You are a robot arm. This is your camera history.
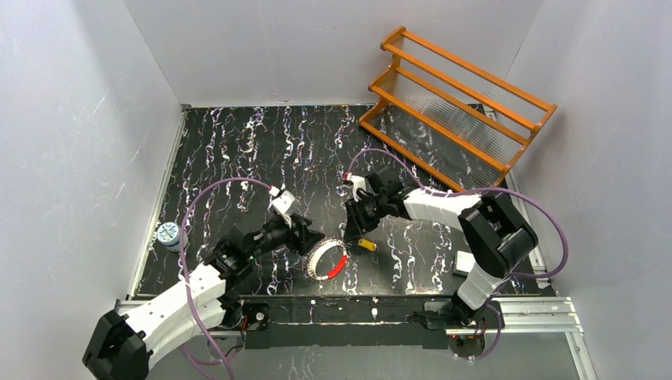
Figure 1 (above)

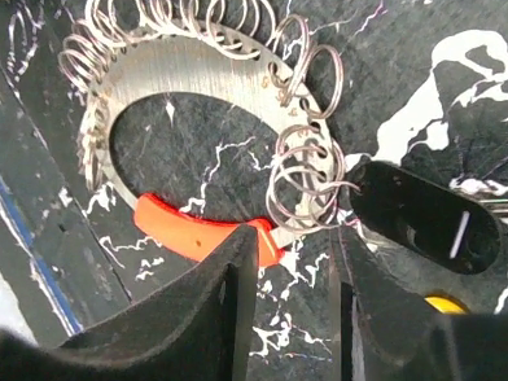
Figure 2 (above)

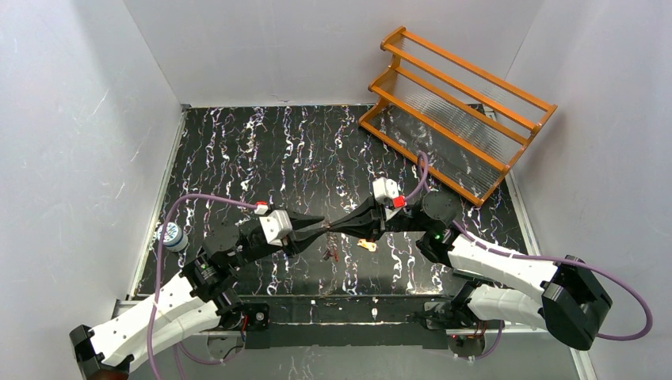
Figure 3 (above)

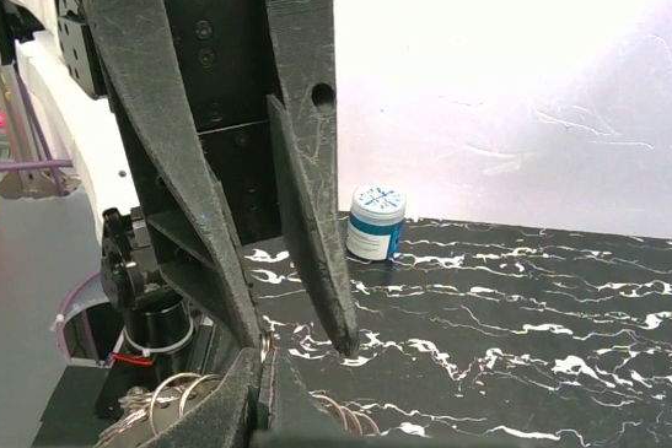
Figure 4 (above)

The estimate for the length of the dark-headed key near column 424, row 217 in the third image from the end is 1.9 in.
